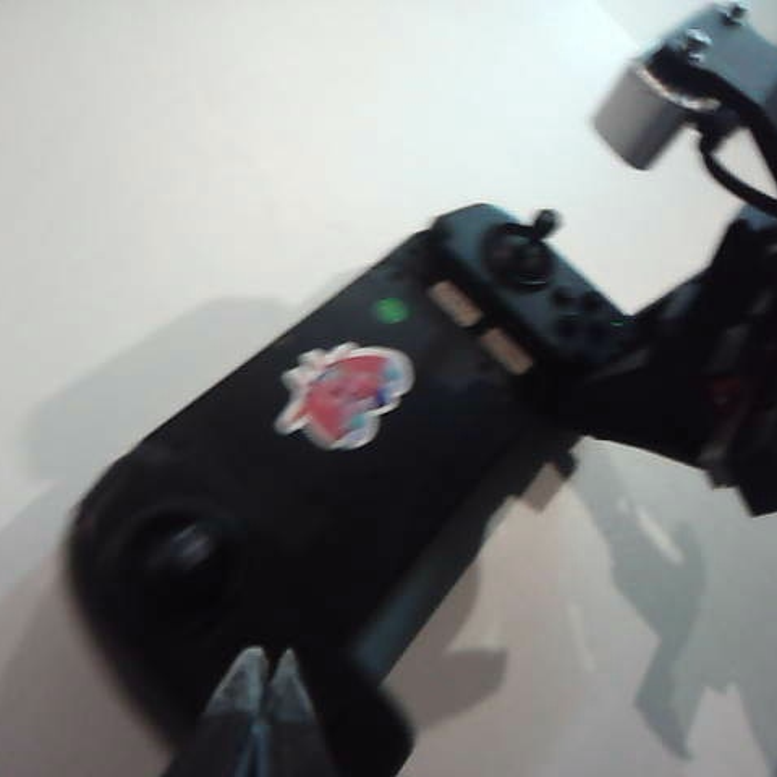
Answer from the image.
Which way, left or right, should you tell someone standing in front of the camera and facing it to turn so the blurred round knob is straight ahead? right
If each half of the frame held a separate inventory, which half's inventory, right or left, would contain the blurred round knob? left
